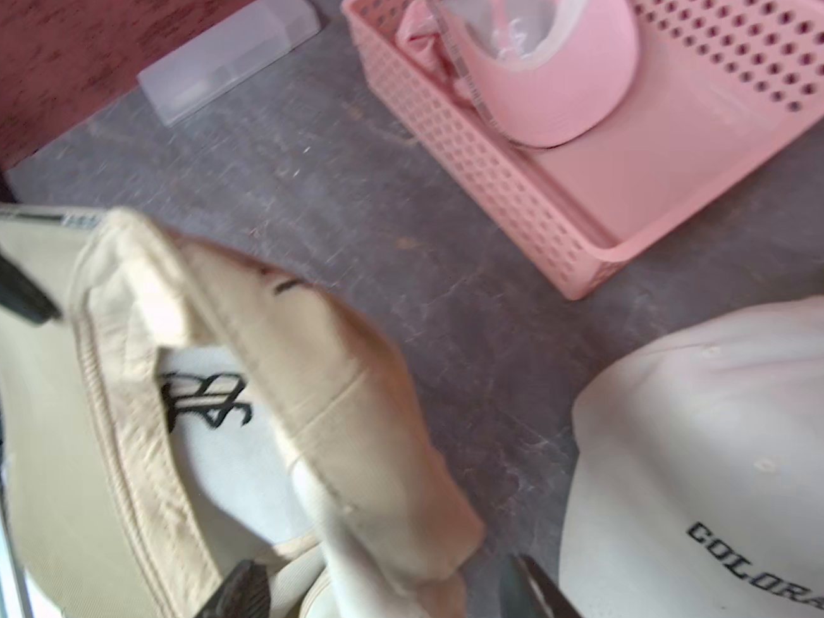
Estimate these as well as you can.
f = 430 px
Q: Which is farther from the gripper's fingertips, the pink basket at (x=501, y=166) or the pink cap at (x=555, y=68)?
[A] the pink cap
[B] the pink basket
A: A
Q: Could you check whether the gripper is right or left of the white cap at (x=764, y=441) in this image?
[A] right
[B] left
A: B
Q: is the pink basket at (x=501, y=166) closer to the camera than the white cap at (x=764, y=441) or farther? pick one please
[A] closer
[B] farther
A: B
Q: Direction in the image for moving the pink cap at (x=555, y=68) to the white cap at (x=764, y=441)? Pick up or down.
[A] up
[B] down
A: B
